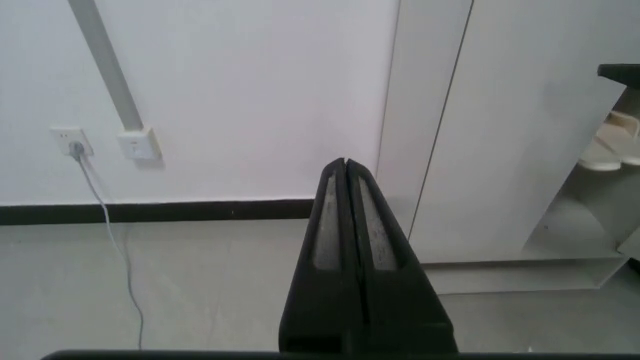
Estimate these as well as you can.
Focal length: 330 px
Query: Is pixel [553, 297] more distant from the camera than 170cm?
Result: no
Query: What's the camera depth reading for the cabinet @ [480, 130] in centimetres?
Result: 42.4
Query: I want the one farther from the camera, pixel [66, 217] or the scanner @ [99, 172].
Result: not in this picture
Query: How far back from the lens is pixel [421, 104] in centimetres?
Result: 46.1
